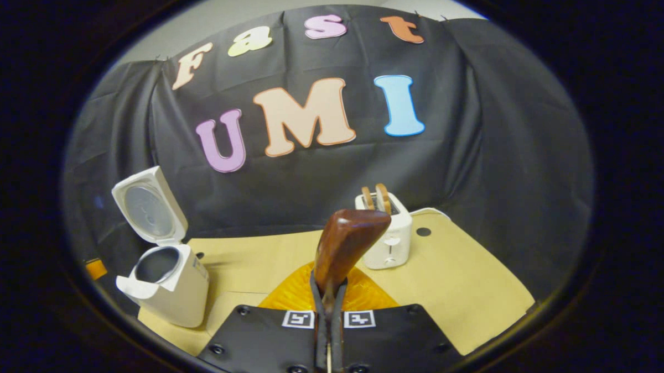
Seen from the camera, the wooden spoon @ (346, 248) lies at a depth of 8 cm.
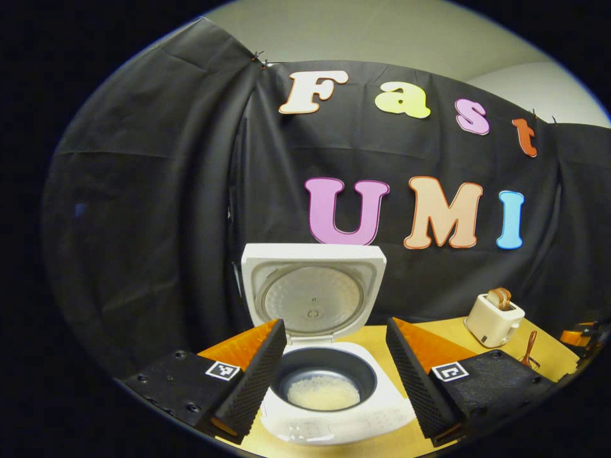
Seen from the camera, the open rice cooker @ (320, 356) lies at a depth of 34 cm.
